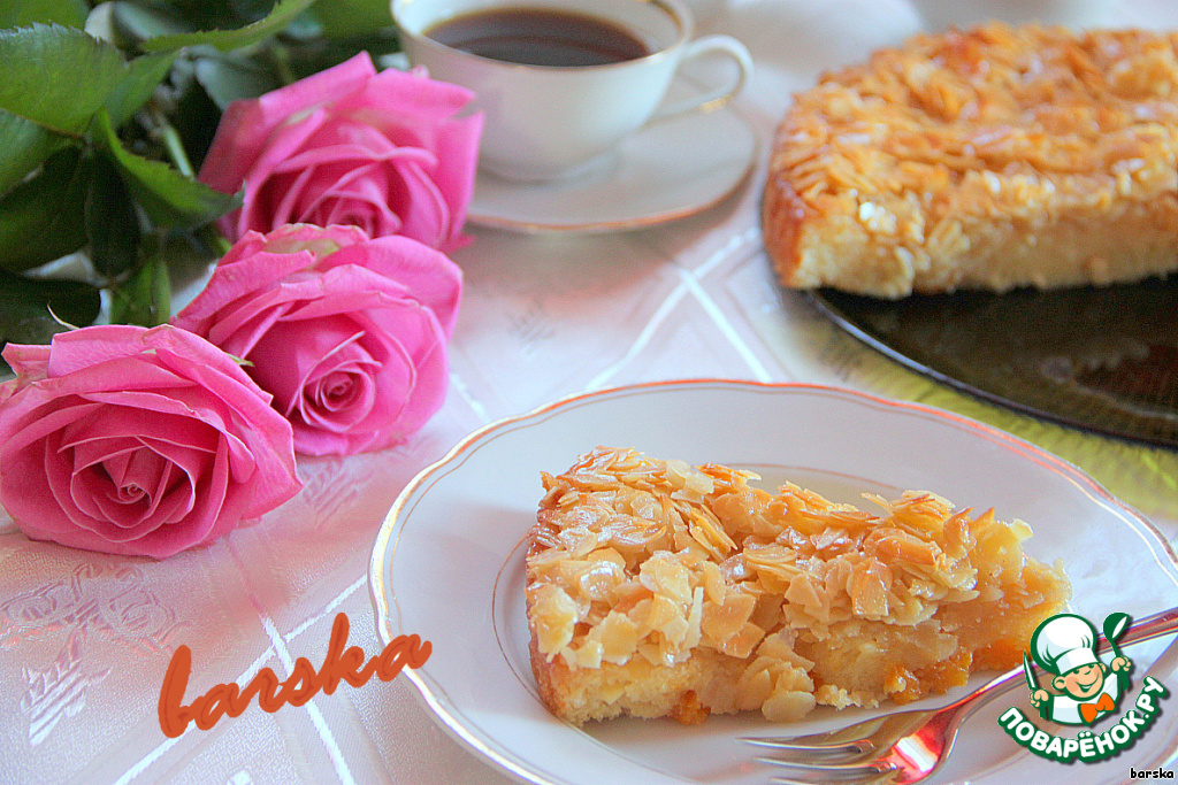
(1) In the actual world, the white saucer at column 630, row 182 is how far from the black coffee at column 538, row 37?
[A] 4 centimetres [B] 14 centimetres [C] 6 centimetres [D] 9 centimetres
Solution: [C] 6 centimetres
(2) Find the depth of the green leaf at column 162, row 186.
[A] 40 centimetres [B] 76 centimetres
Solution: [A] 40 centimetres
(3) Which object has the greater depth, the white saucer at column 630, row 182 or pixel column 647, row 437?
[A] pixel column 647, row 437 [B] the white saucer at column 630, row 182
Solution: [B] the white saucer at column 630, row 182
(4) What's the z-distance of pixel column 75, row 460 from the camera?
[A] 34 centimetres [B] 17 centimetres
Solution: [A] 34 centimetres
